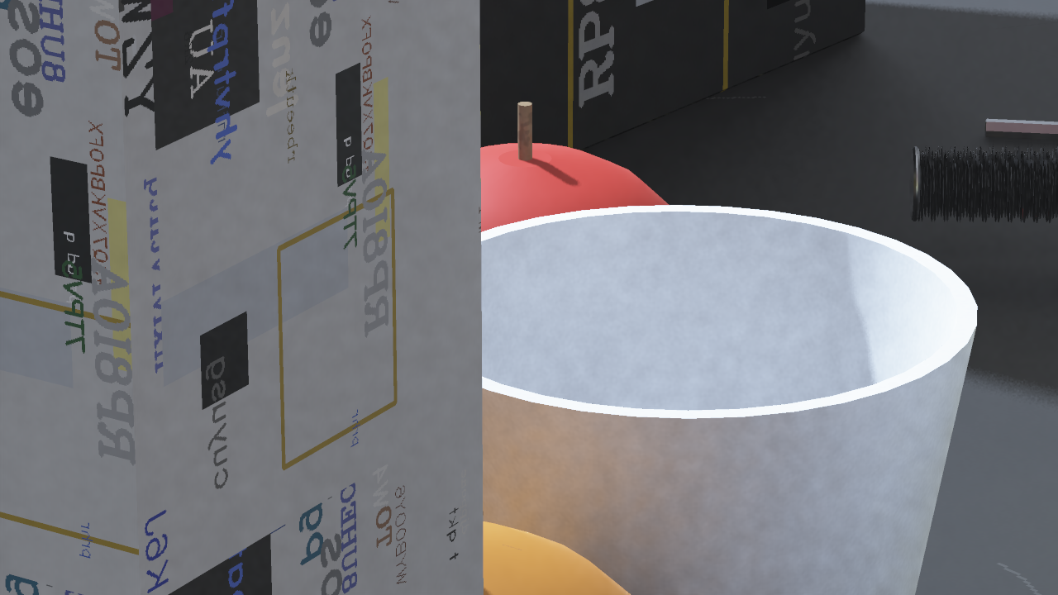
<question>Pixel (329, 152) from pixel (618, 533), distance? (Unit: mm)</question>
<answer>180 mm</answer>
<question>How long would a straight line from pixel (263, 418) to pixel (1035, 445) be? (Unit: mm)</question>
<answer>365 mm</answer>
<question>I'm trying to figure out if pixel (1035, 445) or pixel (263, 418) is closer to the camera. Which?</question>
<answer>Pixel (263, 418)</answer>
